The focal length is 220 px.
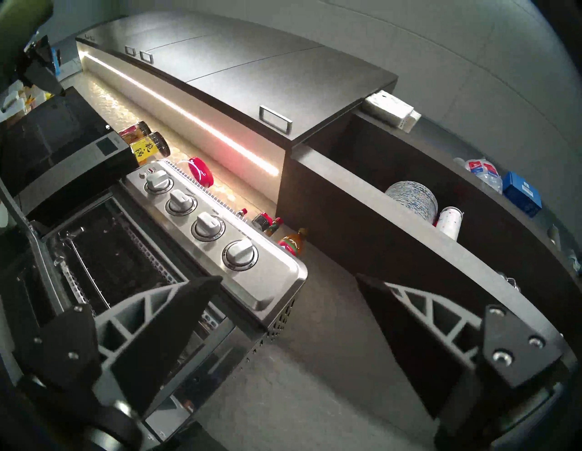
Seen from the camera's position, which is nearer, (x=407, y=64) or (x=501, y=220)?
(x=501, y=220)

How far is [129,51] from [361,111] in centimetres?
108.4

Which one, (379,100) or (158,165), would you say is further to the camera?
(379,100)

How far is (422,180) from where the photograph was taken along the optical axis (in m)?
0.77

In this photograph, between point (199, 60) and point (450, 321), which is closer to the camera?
point (450, 321)

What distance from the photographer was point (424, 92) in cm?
148.5

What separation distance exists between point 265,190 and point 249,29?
1064 mm

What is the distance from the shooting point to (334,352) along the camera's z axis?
590 mm

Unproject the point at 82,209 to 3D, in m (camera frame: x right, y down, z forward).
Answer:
(-0.376, -0.022, 0.349)

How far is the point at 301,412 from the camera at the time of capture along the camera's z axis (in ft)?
1.62

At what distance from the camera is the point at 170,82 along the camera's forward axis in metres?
0.74

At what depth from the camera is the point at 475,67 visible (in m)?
1.14

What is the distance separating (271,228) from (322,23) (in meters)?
1.97

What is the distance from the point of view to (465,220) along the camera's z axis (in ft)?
2.42

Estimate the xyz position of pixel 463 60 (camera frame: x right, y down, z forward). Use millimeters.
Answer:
(1173, -1072, 1164)

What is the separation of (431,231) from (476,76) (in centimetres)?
151.2

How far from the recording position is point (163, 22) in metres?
1.20

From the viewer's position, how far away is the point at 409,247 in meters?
0.51

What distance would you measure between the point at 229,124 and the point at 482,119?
68.96 inches

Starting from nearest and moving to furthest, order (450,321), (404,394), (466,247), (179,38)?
(450,321) < (404,394) < (466,247) < (179,38)

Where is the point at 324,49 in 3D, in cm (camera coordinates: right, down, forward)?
(19.6, -92.1, 108.5)

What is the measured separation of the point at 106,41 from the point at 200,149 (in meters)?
1.00

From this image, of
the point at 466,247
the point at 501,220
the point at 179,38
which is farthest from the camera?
the point at 179,38
